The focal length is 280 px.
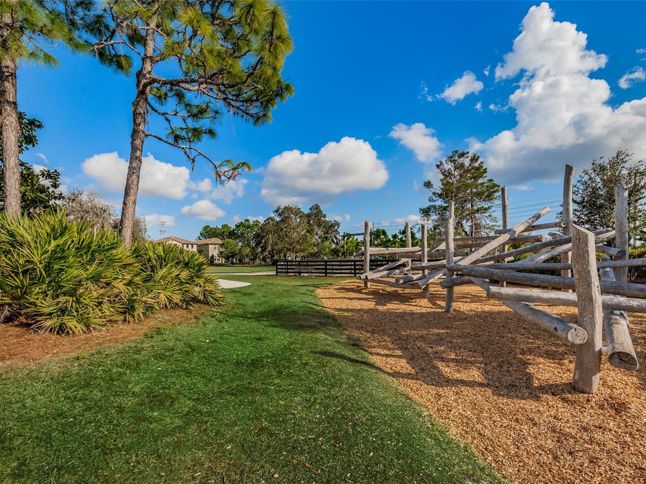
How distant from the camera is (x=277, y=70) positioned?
761cm

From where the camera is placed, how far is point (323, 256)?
40130 mm

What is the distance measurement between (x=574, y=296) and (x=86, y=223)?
789 centimetres

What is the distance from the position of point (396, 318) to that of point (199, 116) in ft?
29.7

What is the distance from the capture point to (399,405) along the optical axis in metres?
3.02

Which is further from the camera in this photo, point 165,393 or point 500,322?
point 500,322

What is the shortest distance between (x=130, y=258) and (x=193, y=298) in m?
1.88

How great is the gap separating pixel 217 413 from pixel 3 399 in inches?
77.5

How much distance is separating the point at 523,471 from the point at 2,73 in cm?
1171

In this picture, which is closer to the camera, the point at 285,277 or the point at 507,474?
the point at 507,474

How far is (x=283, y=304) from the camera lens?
808 cm

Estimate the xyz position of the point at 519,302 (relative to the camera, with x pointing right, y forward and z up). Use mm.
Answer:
(2973, 4310, -919)

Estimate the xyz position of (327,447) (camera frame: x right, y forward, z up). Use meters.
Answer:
(0.03, 2.21, -1.62)

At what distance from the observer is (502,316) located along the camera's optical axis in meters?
6.74

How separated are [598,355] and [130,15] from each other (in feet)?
35.0

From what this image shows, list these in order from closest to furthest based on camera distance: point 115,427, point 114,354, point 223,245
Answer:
point 115,427
point 114,354
point 223,245

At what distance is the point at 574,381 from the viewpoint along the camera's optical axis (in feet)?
10.9

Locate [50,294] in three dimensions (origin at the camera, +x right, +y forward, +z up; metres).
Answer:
(-4.04, 4.10, -0.78)

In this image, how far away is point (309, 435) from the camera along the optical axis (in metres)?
2.34

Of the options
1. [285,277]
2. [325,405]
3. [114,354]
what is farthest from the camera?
[285,277]

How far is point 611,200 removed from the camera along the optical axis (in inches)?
664

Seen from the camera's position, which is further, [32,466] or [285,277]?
[285,277]

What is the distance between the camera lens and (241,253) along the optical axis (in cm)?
4744
